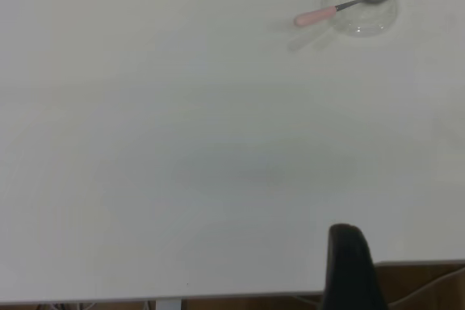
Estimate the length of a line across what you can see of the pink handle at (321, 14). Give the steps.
Physical size ≈ 5.1 cm
Edges: (295, 22), (336, 11)
Apparent size = √((336 − 295)² + (22 − 11)²) = 42 px
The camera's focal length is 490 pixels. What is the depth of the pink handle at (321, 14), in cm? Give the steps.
Distance from the camera = focal length × physical size ÷ apparent size = 490 × 5.1 ÷ 42 = 59.5 cm
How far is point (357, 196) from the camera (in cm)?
48.7
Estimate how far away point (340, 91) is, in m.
0.537
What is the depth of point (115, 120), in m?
0.518
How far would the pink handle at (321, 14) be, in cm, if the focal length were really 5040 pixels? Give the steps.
Distance from the camera = focal length × physical size ÷ apparent size = 5040 × 5.1 ÷ 42 = 612.0 cm
